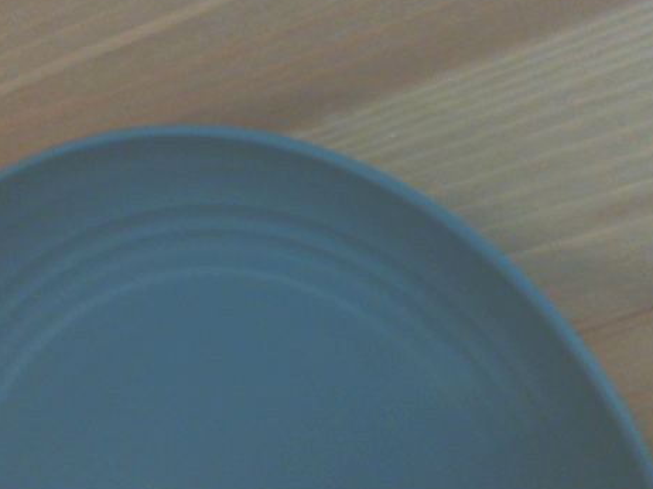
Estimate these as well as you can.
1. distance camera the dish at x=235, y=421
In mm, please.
approximately 189 mm
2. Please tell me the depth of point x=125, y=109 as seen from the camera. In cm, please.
approximately 20.7 cm
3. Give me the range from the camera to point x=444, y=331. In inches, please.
approximately 7.0 in
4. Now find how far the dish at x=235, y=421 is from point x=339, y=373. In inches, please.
approximately 1.0 in
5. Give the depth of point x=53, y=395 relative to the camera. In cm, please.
approximately 20.2 cm
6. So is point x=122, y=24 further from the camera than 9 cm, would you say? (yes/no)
yes
